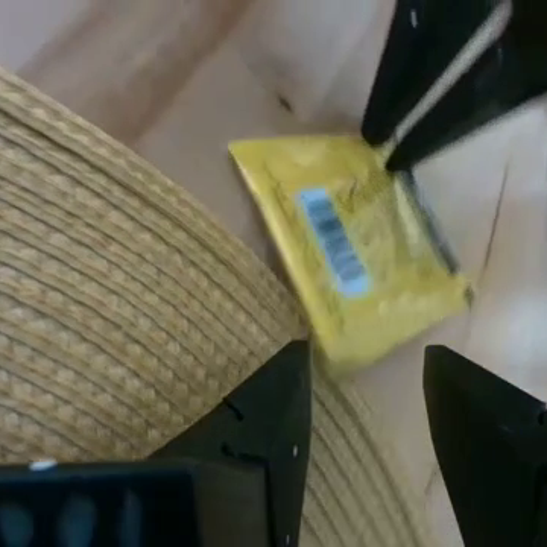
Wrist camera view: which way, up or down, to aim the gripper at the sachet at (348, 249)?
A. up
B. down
A.
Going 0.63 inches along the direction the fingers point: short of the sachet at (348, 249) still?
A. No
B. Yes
B.
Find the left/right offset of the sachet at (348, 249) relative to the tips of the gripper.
0.2 inches left
